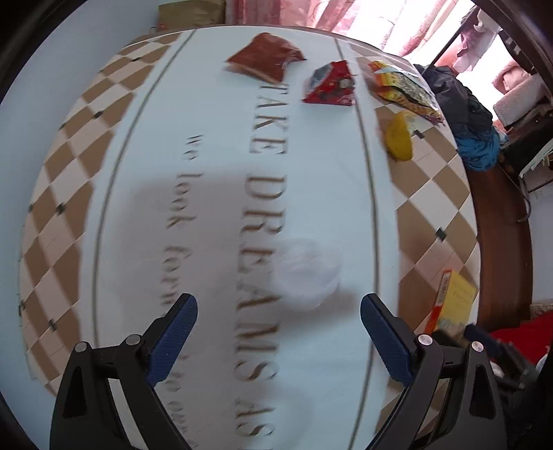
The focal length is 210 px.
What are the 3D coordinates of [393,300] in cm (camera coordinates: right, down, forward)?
(9.1, 5.2, 14.6)

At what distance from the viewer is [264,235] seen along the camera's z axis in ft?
0.476

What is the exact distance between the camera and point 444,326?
5.22 inches

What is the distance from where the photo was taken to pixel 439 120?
7.59 inches

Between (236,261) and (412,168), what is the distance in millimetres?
185

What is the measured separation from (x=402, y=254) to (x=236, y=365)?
6.07 inches

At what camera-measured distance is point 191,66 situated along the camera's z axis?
0.173 meters

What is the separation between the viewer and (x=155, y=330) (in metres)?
0.071

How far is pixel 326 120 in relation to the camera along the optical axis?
0.564 ft

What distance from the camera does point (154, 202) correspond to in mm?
140

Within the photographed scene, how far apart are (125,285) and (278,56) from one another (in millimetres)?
256

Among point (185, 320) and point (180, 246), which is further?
point (180, 246)

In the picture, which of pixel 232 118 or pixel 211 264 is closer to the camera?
pixel 211 264

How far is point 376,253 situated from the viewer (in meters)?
0.152

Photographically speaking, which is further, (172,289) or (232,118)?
(232,118)

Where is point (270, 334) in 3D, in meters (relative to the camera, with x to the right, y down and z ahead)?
(-0.005, 0.067, 0.132)

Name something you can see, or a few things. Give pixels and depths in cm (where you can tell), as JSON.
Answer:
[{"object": "brown wrapper", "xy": [268, 60], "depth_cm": 16.6}, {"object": "clear plastic cup", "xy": [306, 273]}, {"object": "fruit peel", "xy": [399, 140], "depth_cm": 16.1}, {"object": "red wrapper", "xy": [329, 84], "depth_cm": 15.3}]

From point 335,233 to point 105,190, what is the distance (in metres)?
0.195
